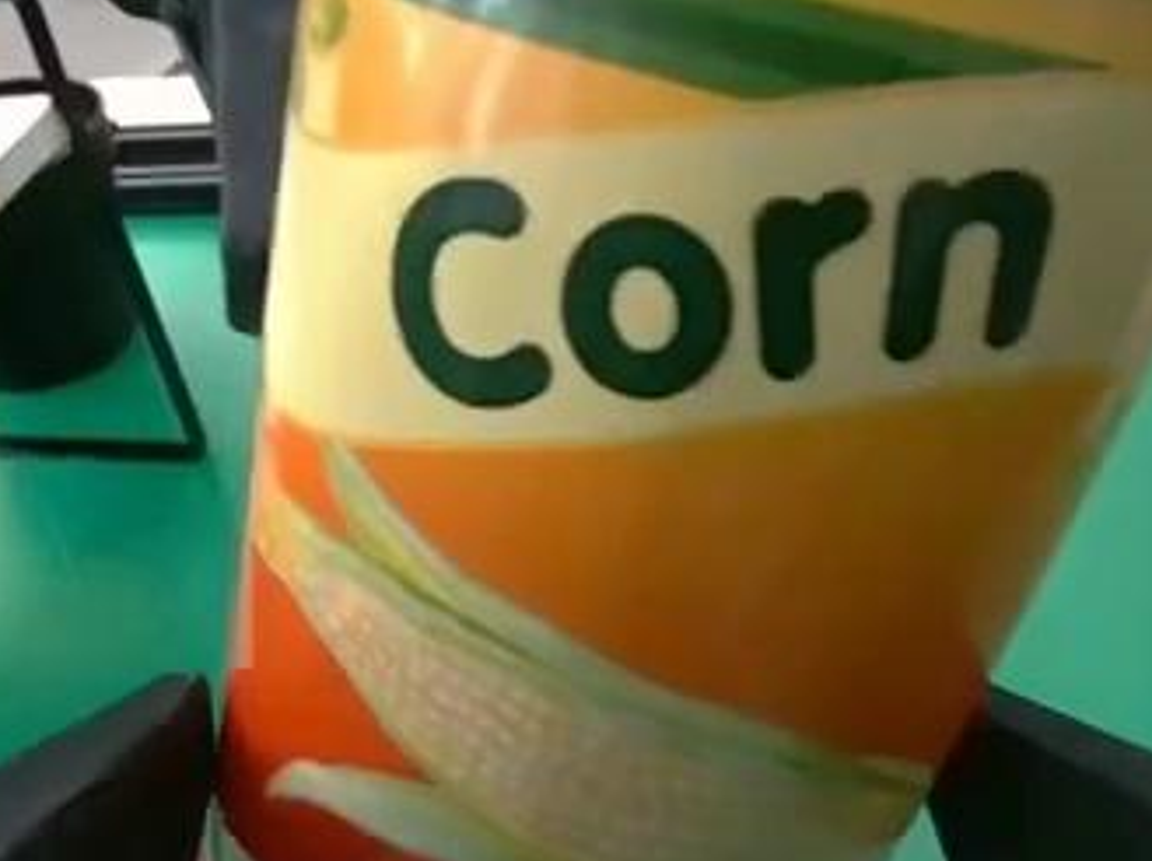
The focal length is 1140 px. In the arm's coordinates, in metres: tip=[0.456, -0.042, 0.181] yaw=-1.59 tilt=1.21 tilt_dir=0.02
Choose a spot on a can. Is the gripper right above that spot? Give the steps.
Can: pixel (670, 516)
Going straight down, the gripper lands at: (573, 722)
Gap right in the image ≈ 0.006 m
Gap up in the image ≈ -0.018 m, ignoring height (the point only appears above the landing spot because of the viewpoint)
Image right, in the arm's axes = (cos(yaw), sin(yaw)) = (cos(-1.59), sin(-1.59)) = (-0.019, -1.000)
Image up, in the arm's axes = (-sin(yaw), cos(yaw)) = (1.000, -0.019)
Move = gap right · image right + gap up · image up = 0.006 · (-0.019, -1.000) + (-0.018) · (1.000, -0.019) = (-0.018, -0.006) m
New position = tip + move = (0.456, -0.042) + (-0.018, -0.006) = (0.438, -0.048) m
Distance to move = √((-0.018)² + (-0.006)²) = 0.019 m
Lined up (within 0.02 m)? 0.019 < 0.02, so yes
